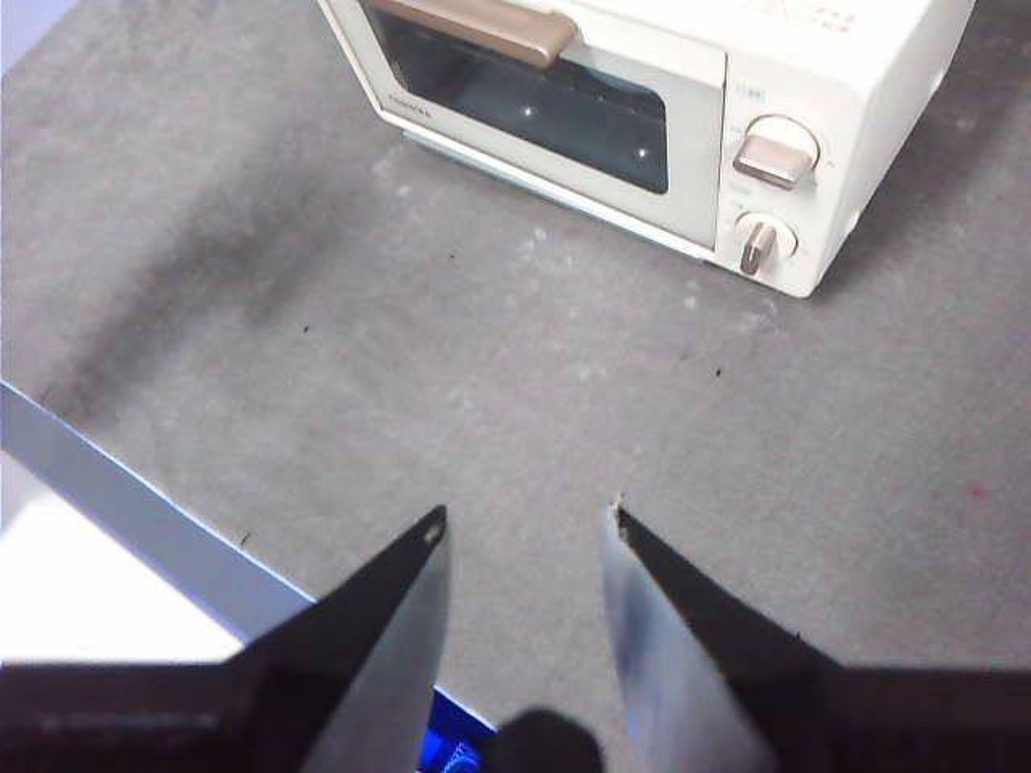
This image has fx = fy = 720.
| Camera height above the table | 0.44 metres |
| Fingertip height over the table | 0.31 metres |
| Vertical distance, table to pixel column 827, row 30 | 0.21 metres |
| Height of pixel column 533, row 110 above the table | 0.10 metres |
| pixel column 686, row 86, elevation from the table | 0.17 metres |
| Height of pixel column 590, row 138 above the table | 0.09 metres |
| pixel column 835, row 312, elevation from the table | 0.00 metres |
